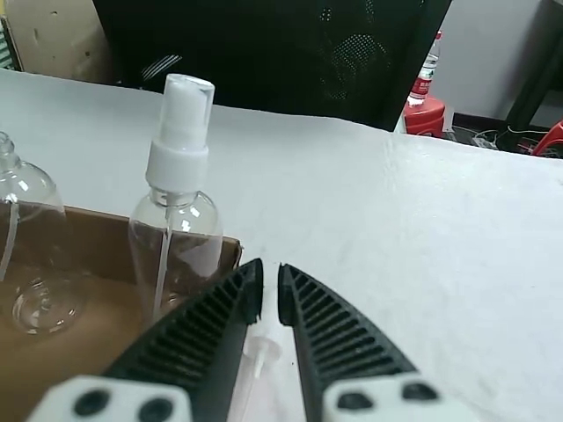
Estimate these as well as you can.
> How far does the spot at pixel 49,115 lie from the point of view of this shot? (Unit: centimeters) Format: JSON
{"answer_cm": 37.7}
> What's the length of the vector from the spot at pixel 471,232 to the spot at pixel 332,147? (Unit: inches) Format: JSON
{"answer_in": 6.2}
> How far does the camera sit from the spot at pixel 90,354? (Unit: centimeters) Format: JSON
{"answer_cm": 20.9}
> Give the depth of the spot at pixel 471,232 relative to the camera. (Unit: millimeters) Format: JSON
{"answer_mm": 338}
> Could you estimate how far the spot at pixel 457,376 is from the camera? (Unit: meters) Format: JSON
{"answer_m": 0.234}
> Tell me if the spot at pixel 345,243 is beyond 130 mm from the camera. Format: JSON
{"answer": true}
